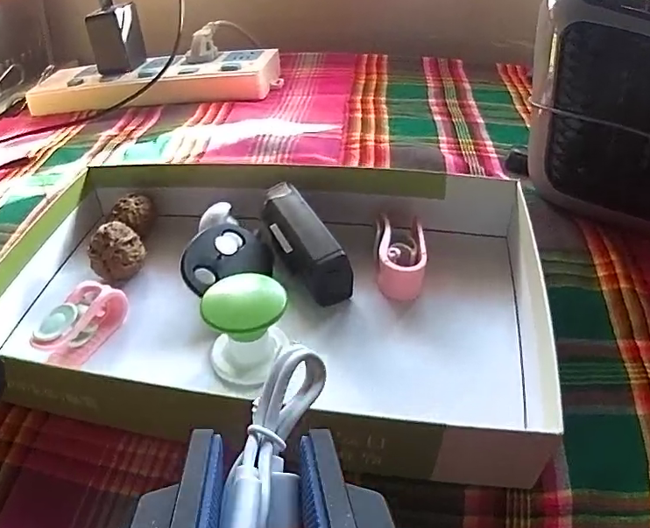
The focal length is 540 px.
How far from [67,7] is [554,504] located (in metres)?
0.742

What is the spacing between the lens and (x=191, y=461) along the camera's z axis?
0.099 m

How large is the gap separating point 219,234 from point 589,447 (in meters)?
0.184

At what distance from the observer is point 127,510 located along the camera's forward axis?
0.540 feet

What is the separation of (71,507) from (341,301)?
0.143 meters

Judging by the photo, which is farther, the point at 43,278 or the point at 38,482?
the point at 43,278

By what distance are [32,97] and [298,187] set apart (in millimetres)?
368

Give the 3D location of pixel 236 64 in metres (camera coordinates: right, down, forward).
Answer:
(-0.073, -0.176, 0.446)

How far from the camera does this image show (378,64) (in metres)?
0.512

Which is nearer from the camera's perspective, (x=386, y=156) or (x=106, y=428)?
(x=106, y=428)

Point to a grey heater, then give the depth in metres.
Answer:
[635, 109], 0.237 metres

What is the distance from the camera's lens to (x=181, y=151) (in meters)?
0.373

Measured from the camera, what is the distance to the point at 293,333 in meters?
0.228

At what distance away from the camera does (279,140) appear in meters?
0.365

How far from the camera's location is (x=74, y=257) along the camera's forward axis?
277 millimetres

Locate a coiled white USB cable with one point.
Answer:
[272, 425]

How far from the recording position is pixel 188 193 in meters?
0.289

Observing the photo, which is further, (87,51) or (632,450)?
(87,51)

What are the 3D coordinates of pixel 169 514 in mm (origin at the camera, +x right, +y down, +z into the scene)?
(-26, 44, 84)
